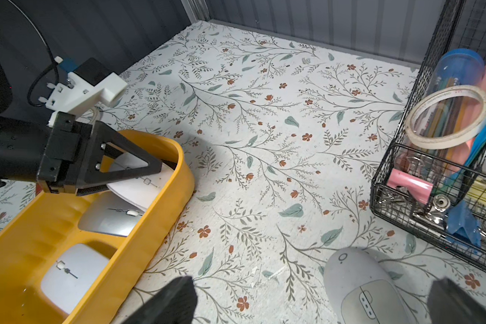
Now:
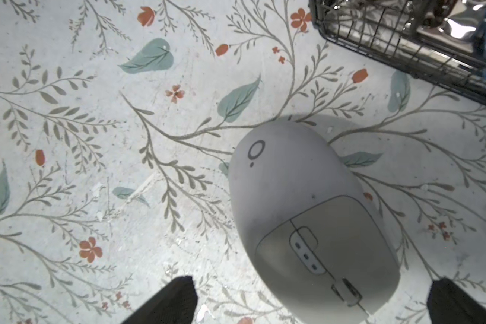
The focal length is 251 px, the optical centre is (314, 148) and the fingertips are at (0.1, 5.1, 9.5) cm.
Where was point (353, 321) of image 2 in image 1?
out of view
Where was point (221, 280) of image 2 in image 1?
out of view
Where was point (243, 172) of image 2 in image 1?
[336, 266]
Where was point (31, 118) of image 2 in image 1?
[232, 229]
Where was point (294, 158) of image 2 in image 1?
[361, 261]
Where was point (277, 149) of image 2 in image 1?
[354, 257]
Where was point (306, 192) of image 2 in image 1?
[367, 275]
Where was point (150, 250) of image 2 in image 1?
[274, 309]
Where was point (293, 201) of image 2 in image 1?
[361, 278]
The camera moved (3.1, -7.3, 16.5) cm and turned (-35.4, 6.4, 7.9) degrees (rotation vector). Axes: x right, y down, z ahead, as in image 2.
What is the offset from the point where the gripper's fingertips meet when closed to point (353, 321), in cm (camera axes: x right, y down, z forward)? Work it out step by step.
Match in image 1: out of view, so can't triangulate
Depth ~ 12.4 cm
Right of the camera ~ 1.9 cm
Down from the camera ~ 8.0 cm
Offset = (right, down, depth) - fingertips = (1.9, 8.0, 12.4) - (0.1, 5.1, 9.5) = (1.8, 2.9, 2.9) cm
Between the fingers? no
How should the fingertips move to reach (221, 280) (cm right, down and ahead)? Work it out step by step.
Match in image 1: out of view, so can't triangulate
Depth ~ 14.7 cm
Right of the camera ~ -5.4 cm
Down from the camera ~ 7.2 cm
Offset = (right, down, depth) - fingertips = (-5.4, 7.2, 14.7) - (0.1, 5.1, 9.5) = (-5.5, 2.1, 5.2) cm
Between the fingers? no
